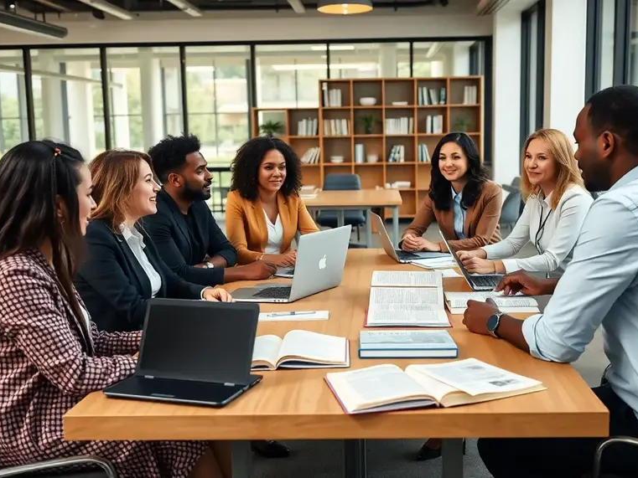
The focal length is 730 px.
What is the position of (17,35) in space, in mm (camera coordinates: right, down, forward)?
(-4465, -3020, 11030)

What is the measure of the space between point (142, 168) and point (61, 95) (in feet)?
32.2

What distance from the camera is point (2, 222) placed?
1711 millimetres

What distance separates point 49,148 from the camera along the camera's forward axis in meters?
1.76

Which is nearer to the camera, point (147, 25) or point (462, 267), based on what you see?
point (462, 267)

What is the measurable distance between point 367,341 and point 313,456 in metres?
1.24

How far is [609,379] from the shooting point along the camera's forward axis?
72.5 inches

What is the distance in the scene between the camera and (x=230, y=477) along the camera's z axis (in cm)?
195

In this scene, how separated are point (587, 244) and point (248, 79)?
9.81 m

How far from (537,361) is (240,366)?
0.74 metres

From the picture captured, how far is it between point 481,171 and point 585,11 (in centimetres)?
391

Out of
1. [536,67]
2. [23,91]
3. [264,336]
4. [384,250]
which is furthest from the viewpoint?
[23,91]

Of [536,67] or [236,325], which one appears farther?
[536,67]

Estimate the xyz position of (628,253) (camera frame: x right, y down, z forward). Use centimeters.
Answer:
(71, 3, 164)

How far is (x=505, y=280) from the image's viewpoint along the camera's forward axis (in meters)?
2.43

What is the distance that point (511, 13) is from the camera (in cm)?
978

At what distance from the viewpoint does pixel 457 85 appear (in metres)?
10.3

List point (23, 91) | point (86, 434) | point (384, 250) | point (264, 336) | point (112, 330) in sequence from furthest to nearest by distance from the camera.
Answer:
point (23, 91) → point (384, 250) → point (112, 330) → point (264, 336) → point (86, 434)

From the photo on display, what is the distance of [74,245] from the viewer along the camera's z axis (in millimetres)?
1827

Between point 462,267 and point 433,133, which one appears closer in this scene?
point 462,267

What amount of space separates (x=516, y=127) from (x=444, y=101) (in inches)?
42.5

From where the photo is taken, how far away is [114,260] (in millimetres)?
2363

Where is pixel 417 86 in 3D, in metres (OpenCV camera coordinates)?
(1.40, -2.16, 10.25)
